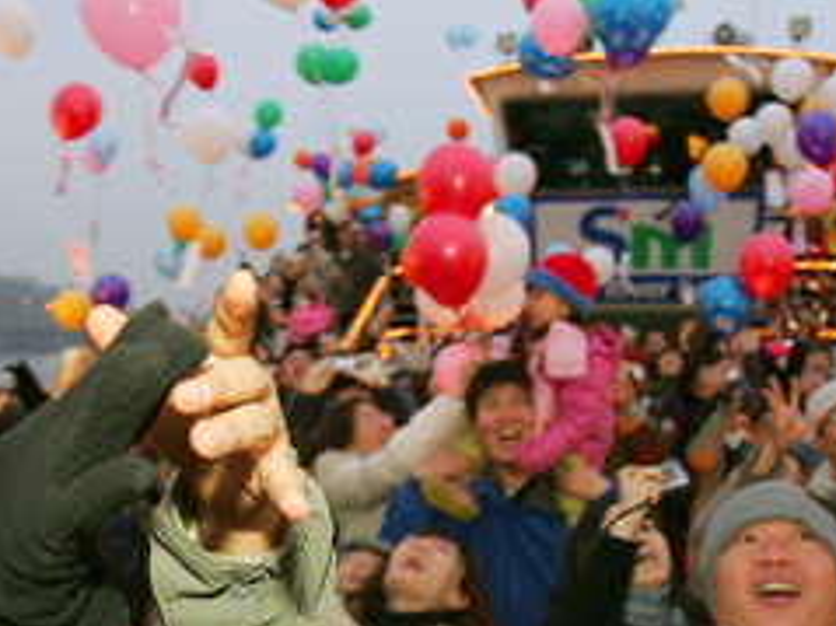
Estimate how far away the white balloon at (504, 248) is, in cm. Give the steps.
Opposite edges: (499, 212), (499, 294)
Actual size ≈ 36.8 cm
Apparent size = 294 - 212 = 82 px
Focal length ≈ 990 px
Depth = focal length · actual size / apparent size = 990 · 36.8 / 82 = 444.3 cm
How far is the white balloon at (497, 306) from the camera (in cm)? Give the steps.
Opposite edges: (470, 313), (526, 296)
Actual size ≈ 28.6 cm
Apparent size = √((526 - 470)² + (313 - 296)²) = 59 px
Depth = focal length · actual size / apparent size = 990 · 28.6 / 59 = 479.9 cm
